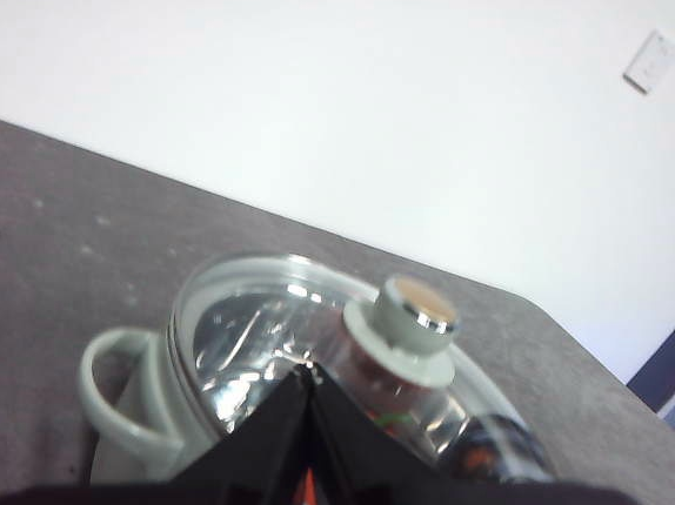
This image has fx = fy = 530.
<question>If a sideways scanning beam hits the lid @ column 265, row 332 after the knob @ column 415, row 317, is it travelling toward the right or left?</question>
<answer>Left</answer>
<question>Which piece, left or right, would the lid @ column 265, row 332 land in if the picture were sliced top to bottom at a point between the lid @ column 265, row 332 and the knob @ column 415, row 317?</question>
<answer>Left</answer>
